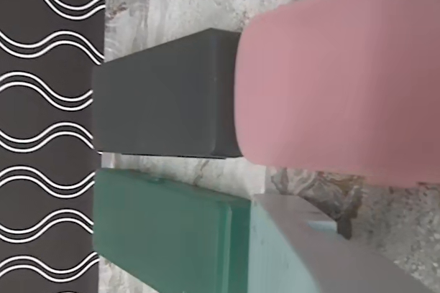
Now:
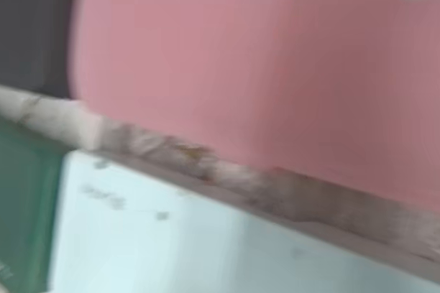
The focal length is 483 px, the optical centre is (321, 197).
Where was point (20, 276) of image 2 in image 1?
out of view
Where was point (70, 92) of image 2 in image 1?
[238, 152]
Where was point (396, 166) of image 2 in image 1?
out of view
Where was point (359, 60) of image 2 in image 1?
out of view
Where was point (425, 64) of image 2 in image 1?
out of view
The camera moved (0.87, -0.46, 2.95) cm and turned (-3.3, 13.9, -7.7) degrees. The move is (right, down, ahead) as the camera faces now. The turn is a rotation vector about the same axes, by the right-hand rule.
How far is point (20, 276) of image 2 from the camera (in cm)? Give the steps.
In image 1: out of view, so can't triangulate
Estimated depth ≈ 22.8 cm
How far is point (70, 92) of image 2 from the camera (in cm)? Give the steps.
In image 1: (238, 152)
Lens distortion: small, but non-square pixels can throw off triangulation
Estimated depth ≈ 22.9 cm
